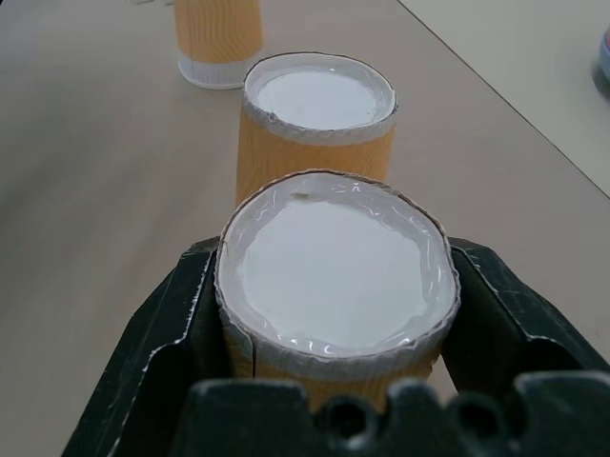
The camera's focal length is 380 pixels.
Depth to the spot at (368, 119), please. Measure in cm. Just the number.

13.3

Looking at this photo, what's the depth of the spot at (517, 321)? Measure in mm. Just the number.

59

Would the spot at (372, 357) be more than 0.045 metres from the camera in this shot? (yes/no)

Yes

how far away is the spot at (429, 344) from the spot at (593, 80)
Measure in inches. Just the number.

15.8

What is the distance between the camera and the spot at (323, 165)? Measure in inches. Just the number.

5.1

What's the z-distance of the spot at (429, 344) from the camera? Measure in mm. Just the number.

66

